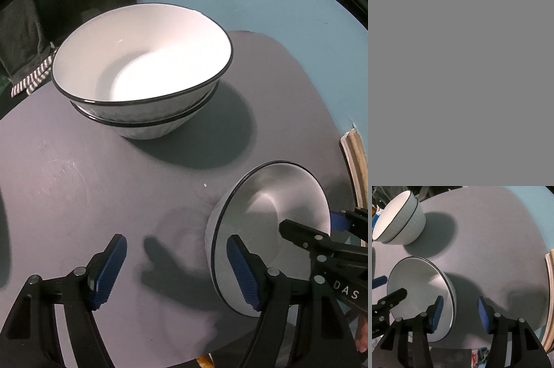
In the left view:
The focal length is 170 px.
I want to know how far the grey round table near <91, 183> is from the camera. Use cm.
13.3 centimeters
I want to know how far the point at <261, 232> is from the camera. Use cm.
14.2 centimeters
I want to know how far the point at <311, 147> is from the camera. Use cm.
17.5 centimeters
